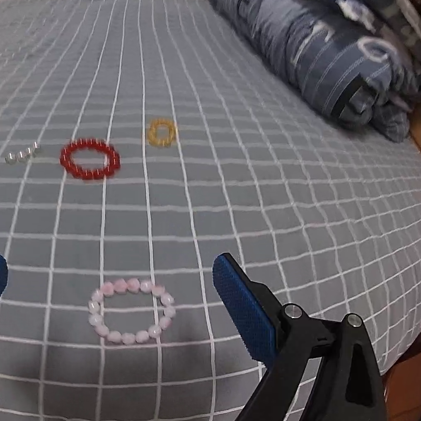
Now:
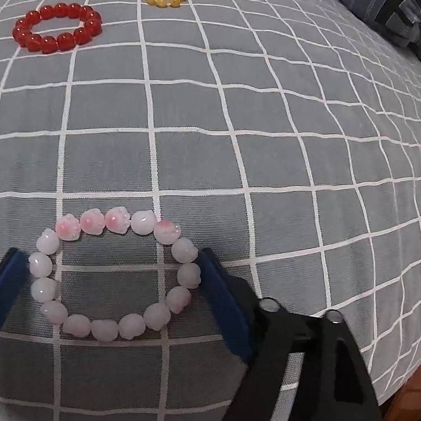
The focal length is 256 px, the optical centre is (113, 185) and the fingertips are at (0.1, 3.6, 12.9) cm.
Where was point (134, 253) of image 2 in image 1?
[142, 302]
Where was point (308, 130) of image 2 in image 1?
[245, 231]
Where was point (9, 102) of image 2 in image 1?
[66, 215]
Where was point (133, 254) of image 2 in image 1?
[141, 302]
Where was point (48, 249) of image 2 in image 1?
[97, 299]
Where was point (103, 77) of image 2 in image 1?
[123, 203]
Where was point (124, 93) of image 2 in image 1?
[135, 215]
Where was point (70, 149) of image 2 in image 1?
[106, 247]
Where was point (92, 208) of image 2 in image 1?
[120, 278]
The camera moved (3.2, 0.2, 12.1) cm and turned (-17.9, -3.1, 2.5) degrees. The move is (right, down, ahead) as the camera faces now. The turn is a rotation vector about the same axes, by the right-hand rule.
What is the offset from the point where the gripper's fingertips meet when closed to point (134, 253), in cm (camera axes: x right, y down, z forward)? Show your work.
Match in image 1: (142, 302)
Lens distortion: too large to triangulate
Depth by eye ≈ 11.7 cm
Right of the camera = (x − centre x) × depth / focal length = (134 − 113) × 11.7 / 256 = 1.0 cm
Down from the camera = (y − centre y) × depth / focal length = (253 − 185) × 11.7 / 256 = 3.1 cm
Offset = (right, down, depth) − fingertips = (1.0, 3.1, 11.7) − (0.1, 3.6, 12.9) = (0.9, -0.5, -1.2) cm
Between the fingers? yes
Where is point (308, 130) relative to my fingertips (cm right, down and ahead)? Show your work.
Match in image 1: (245, 231)
Lens distortion: too large to triangulate
Depth by eye ≈ 13.3 cm
Right of the camera ≈ 13.3 cm
Down from the camera ≈ -3.8 cm
Offset = (right, down, depth) − fingertips = (13.3, -3.8, 13.3) − (0.1, 3.6, 12.9) = (13.2, -7.4, 0.4) cm
Between the fingers? no
